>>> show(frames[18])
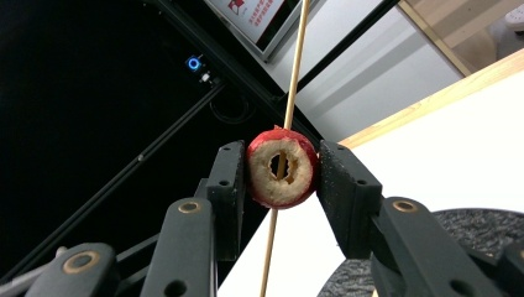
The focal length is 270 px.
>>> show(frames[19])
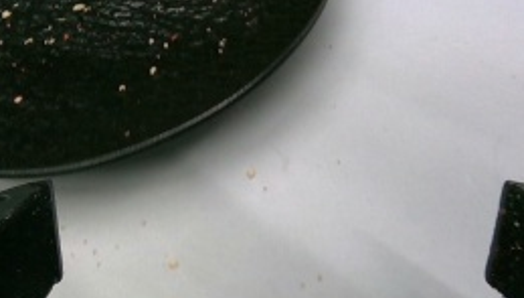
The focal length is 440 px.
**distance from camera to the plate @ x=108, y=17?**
Roughly 0.20 m

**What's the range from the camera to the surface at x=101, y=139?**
Roughly 0.14 m

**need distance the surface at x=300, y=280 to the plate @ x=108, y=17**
Roughly 0.14 m

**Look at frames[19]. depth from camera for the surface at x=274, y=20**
Roughly 0.17 m

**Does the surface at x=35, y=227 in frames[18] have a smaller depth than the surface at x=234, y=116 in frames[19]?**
No

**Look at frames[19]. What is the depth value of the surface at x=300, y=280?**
Roughly 0.13 m

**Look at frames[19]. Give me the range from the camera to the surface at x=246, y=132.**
Roughly 0.16 m

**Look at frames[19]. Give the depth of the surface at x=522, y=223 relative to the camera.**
Roughly 0.08 m

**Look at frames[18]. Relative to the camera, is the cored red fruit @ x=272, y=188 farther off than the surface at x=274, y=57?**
No

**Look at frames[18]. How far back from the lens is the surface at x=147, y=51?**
Roughly 1.42 m

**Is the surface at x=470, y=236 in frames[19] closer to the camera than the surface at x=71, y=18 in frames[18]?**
Yes

